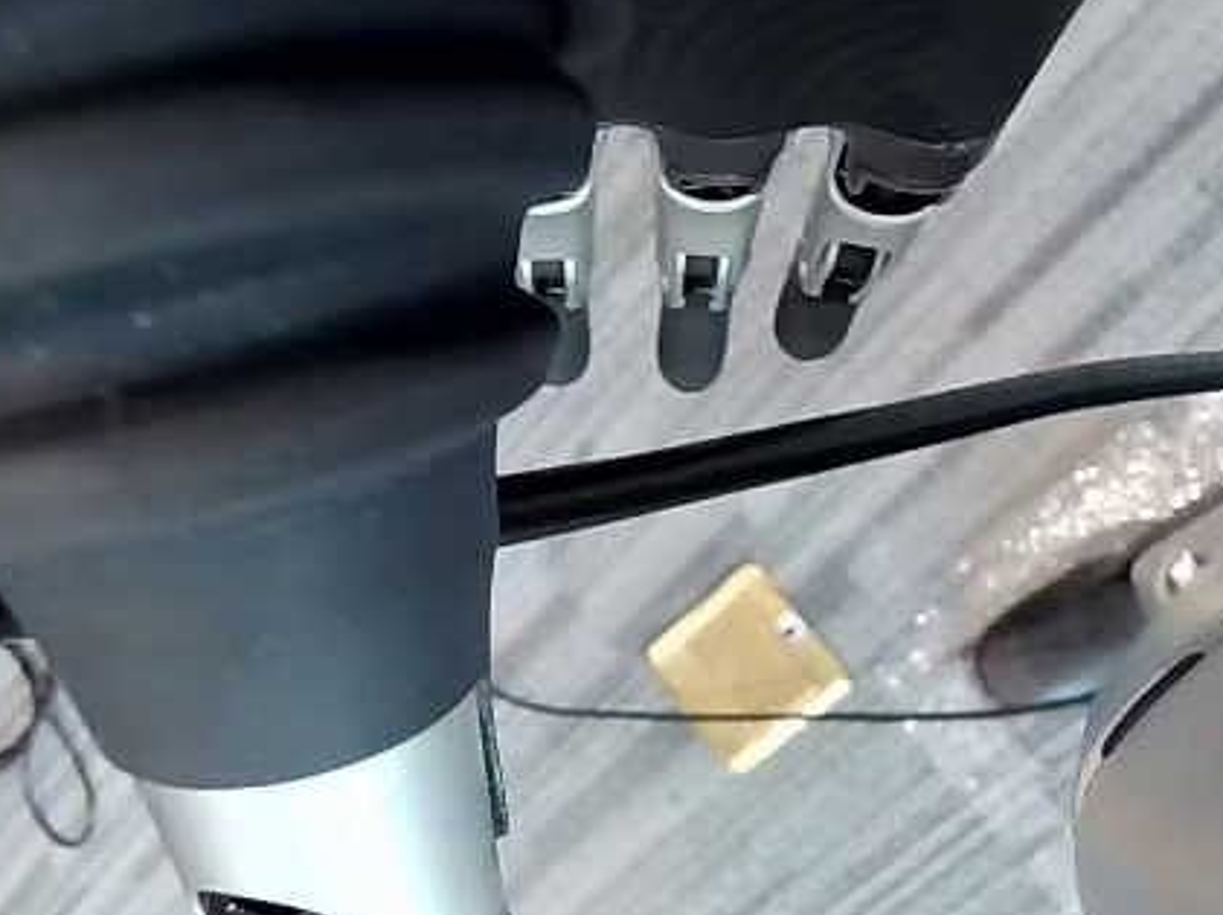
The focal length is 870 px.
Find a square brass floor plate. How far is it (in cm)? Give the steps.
Pixel: (748, 669)
Opposite edges: (695, 607), (795, 732)
Span in the image = √((795 - 695)² + (732 - 607)²) = 160 px
True span ≈ 12.0 cm
Distance = focal length · true span / span in the image = 870 · 12.0 / 160 = 65.2 cm
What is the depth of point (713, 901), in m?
0.678
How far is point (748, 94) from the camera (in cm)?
7.5
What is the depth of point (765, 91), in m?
0.075
